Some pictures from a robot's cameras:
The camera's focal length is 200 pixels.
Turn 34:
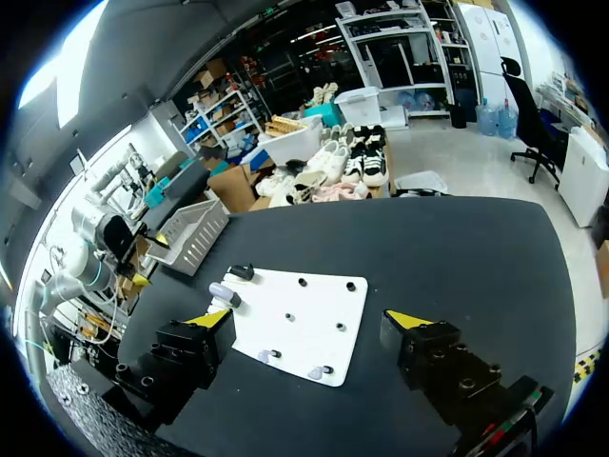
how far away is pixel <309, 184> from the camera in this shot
2.8 ft or so.
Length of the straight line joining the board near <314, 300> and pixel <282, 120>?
It comes to 4.3 ft.
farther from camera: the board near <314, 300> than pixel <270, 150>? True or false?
False.
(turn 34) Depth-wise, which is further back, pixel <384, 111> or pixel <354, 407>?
Pixel <384, 111> lies farther out.
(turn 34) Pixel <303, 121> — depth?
About 3.9 ft from the camera.
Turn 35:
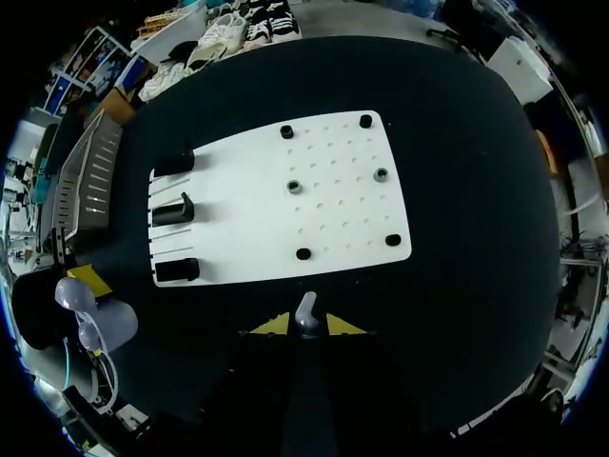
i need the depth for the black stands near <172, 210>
Maybe 0.6 ft.
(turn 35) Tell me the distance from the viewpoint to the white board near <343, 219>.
Around 0.6 ft.
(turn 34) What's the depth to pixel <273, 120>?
Pixel <273, 120> sits about 4.1 ft away.
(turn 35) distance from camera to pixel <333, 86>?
Close to 0.6 ft.
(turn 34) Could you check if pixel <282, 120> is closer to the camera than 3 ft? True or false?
False.
